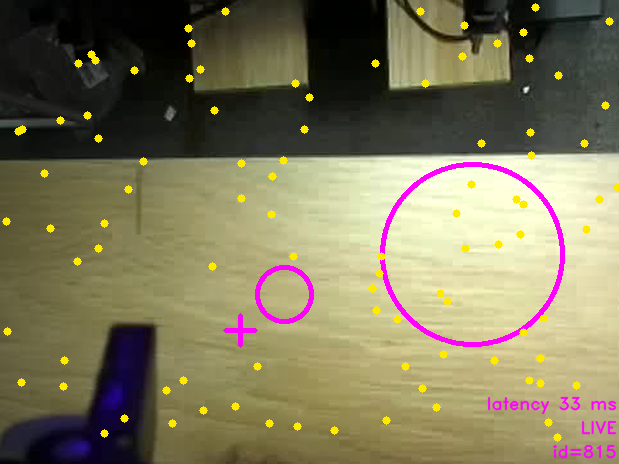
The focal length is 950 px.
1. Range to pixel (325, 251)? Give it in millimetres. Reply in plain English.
Looks like 375 millimetres.
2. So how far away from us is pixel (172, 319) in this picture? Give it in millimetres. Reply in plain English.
It's roughly 381 millimetres from the lens.
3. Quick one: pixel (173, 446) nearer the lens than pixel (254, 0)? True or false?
true
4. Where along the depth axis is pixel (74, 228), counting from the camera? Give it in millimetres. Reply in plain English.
Its depth is about 384 millimetres.
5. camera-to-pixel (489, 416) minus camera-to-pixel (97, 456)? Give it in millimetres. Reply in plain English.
258 millimetres behind.
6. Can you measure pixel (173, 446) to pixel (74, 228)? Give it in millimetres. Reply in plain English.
About 99 millimetres.
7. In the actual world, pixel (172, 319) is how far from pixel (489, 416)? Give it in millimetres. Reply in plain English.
Around 130 millimetres.
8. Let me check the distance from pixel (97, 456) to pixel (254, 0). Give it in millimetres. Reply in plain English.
About 1281 millimetres.
